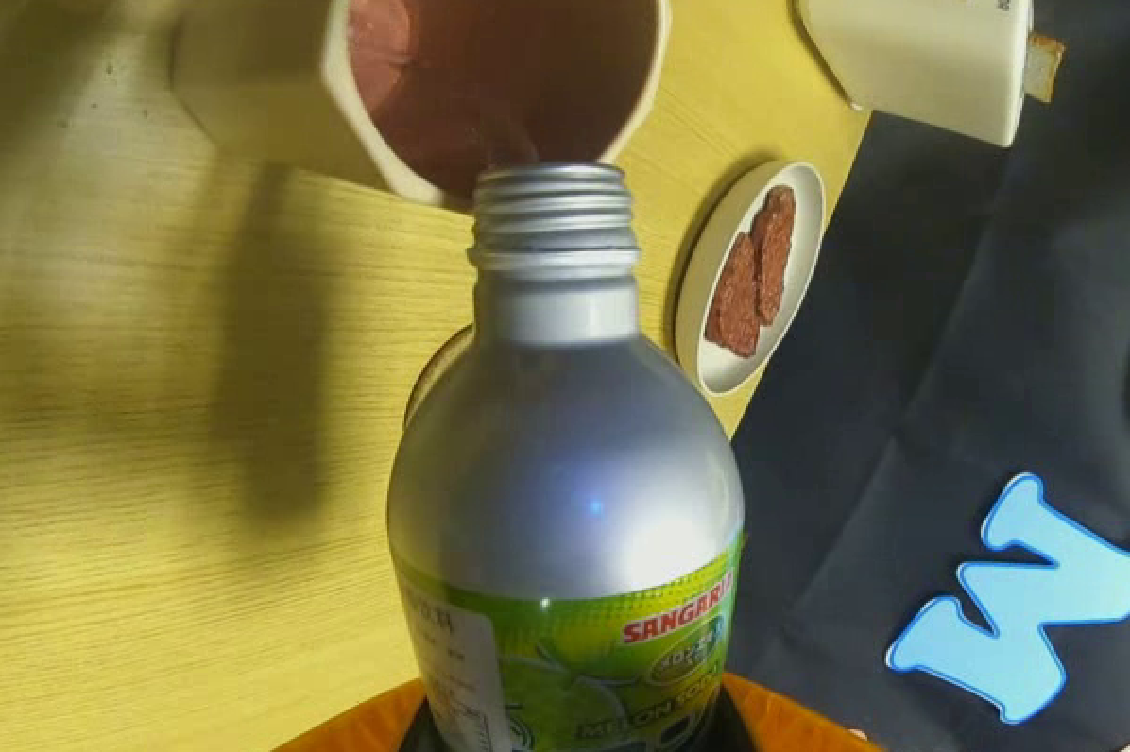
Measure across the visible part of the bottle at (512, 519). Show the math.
True span: about 5.6 cm
Endpoints: (388, 504), (737, 548)
Span in the image = sqrt((737 - 388)^2 + (548 - 504)^2) = 352 px
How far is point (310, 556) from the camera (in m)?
0.291
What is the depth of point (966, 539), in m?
0.630
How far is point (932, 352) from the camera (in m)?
0.624
